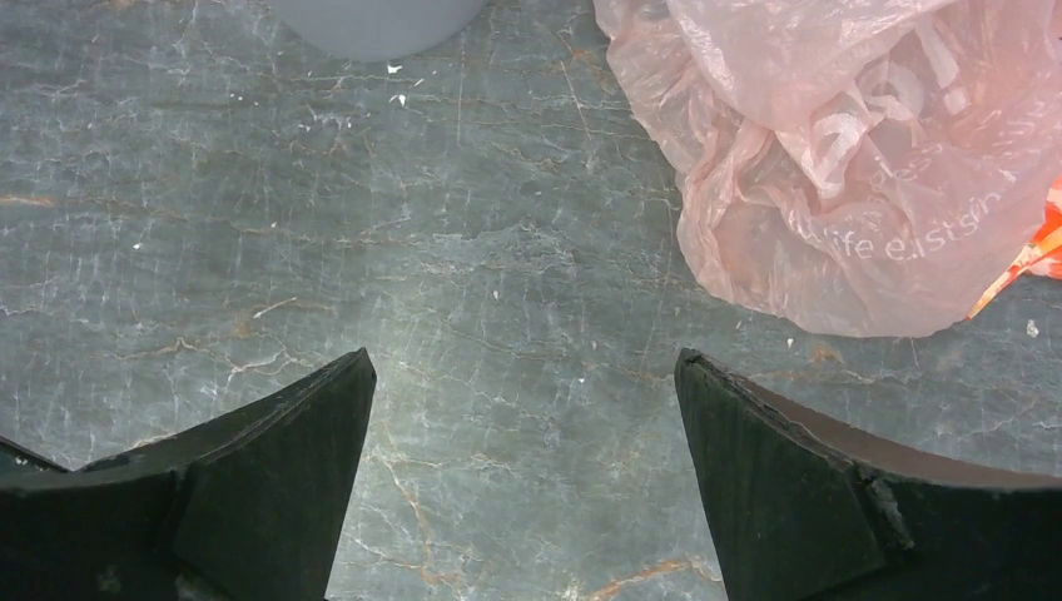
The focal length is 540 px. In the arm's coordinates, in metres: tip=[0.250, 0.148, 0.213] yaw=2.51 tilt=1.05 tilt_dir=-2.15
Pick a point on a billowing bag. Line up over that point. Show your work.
Billowing bag: pixel (849, 119)
Going straight down, the gripper lands at: (555, 379)
Gap right in the image ≈ 0.139 m
Gap up in the image ≈ 0.112 m
Image right, in the arm's axes = (cos(yaw), sin(yaw)) = (cos(2.51), sin(2.51)) = (-0.807, 0.590)
Image up, in the arm's axes = (-sin(yaw), cos(yaw)) = (-0.590, -0.807)
Move = gap right × image right + gap up × image up = 0.139 × (-0.807, 0.590) + 0.112 × (-0.590, -0.807) = (-0.178, -0.008) m
New position = tip + move = (0.250, 0.148) + (-0.178, -0.008) = (0.072, 0.140) m
Distance to move = √((-0.178)² + (-0.008)²) = 0.178 m
Lined up to begin with (within 0.02 m)? 0.178 ≥ 0.02, so no
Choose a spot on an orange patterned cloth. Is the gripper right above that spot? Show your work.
Orange patterned cloth: pixel (1037, 262)
Going straight down, the gripper lands at: (555, 379)
Gap right in the image ≈ 0.286 m
Gap up in the image ≈ 0.066 m
Image right, in the arm's axes = (cos(yaw), sin(yaw)) = (cos(2.51), sin(2.51)) = (-0.807, 0.590)
Image up, in the arm's axes = (-sin(yaw), cos(yaw)) = (-0.590, -0.807)
Move = gap right × image right + gap up × image up = 0.286 × (-0.807, 0.590) + 0.066 × (-0.590, -0.807) = (-0.270, 0.115) m
New position = tip + move = (0.250, 0.148) + (-0.270, 0.115) = (-0.020, 0.263) m
Distance to move = √((-0.270)² + 0.115²) = 0.293 m
Lined up (within 0.02 m)? 0.293 ≥ 0.02, so no
